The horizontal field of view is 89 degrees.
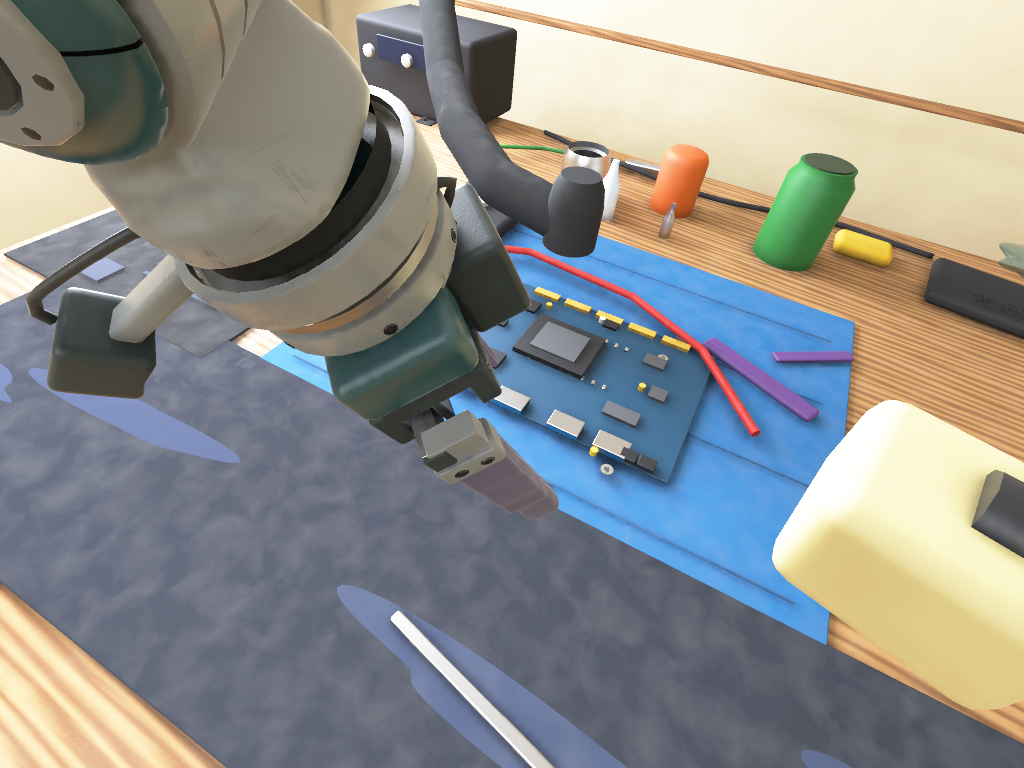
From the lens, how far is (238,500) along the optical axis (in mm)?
718

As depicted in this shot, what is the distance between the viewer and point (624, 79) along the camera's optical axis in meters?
2.120

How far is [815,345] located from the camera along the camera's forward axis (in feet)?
3.556

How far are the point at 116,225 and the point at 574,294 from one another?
102.3 cm

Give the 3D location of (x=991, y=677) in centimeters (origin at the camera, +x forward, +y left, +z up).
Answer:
(18.1, -16.6, -10.2)

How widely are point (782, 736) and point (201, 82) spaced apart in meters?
0.745

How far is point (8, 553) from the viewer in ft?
2.099

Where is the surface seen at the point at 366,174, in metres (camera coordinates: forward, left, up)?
(0.115, 0.032, 0.046)

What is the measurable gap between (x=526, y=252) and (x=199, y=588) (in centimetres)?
88.2

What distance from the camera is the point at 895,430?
0.727ft

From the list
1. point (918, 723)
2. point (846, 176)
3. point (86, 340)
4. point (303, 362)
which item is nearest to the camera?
point (86, 340)

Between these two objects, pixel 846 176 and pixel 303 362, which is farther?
pixel 846 176

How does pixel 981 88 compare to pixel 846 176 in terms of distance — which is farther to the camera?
pixel 981 88

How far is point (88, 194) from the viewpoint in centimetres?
197.9

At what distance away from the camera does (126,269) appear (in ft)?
3.450

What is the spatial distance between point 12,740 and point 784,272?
5.042 ft

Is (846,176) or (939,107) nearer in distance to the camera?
(846,176)

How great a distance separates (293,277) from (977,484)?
25.5 cm

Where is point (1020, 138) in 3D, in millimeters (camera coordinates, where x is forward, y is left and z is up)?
(1678, -1629, 787)

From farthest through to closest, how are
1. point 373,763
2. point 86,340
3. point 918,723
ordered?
point 918,723 > point 373,763 > point 86,340

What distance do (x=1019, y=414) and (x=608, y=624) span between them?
3.124 ft

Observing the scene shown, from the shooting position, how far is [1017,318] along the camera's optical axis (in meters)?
1.176

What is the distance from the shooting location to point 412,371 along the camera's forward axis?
0.463 feet
